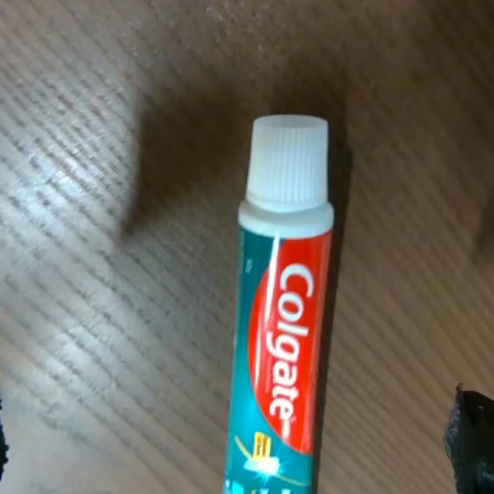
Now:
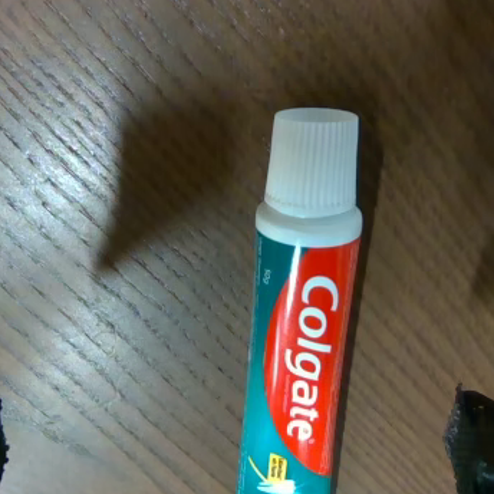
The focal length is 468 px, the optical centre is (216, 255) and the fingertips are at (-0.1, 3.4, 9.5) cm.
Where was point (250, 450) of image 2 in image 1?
[236, 429]
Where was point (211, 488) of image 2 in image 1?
[202, 472]
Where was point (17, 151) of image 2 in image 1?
[21, 155]
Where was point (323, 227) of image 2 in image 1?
[299, 220]
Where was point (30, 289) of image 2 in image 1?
[32, 283]
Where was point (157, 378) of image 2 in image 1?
[150, 366]
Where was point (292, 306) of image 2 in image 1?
[272, 293]
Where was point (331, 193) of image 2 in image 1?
[304, 190]
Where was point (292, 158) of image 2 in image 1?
[269, 160]
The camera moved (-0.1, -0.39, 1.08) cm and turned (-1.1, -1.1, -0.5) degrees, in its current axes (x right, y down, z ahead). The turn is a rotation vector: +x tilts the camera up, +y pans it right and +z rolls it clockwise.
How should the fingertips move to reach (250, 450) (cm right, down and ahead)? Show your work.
In image 1: (236, 429)
Lens distortion: small
Corrected for the turn = (236, 429) rotated by (1.1, 1.1, 0.5) degrees = (243, 419)
Shift in y = 419 - 450 = -31 px
Pixels from centre = 419 - 255 = 164 px
Depth = (focal length * move down - pixels from centre * move ahead) / shift = (468 * (-0.39) - 164 * 1.08) / (-31) = (-182.52 - 177.12) / (-31) = -359.64 / (-31) = 11.6 cm
Right of the camera = (x - centre x) * depth / focal length = (250 - 216) * 11.6 / 468 = 0.8 cm
Down from the camera = (y - centre y) * depth / focal length = (450 - 255) * 11.6 / 468 = 4.8 cm
From the fingertips = (right, down, depth) - fingertips = (0.8, 4.8, 11.6) - (-0.1, 3.4, 9.5) = (0.9, 1.4, 2.1) cm
Between the fingers? no
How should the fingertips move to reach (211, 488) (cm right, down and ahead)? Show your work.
In image 1: (202, 472)
Lens distortion: small
Corrected for the turn = (202, 472) rotated by (1.1, 1.1, 0.5) degrees = (209, 461)
Shift in y = 461 - 488 = -27 px
Pixels from centre = 461 - 255 = 206 px
Depth = (focal length * move down - pixels from centre * move ahead) / shift = (468 * (-0.39) - 206 * 1.08) / (-27) = (-182.52 - 222.48) / (-27) = -405 / (-27) = 15.0 cm
Right of the camera = (x - centre x) * depth / focal length = (211 - 216) * 15.0 / 468 = -0.2 cm
Down from the camera = (y - centre y) * depth / focal length = (488 - 255) * 15.0 / 468 = 7.5 cm
From the fingertips = (right, down, depth) - fingertips = (-0.2, 7.5, 15.0) - (-0.1, 3.4, 9.5) = (-0.1, 4.1, 5.5) cm
Between the fingers? no
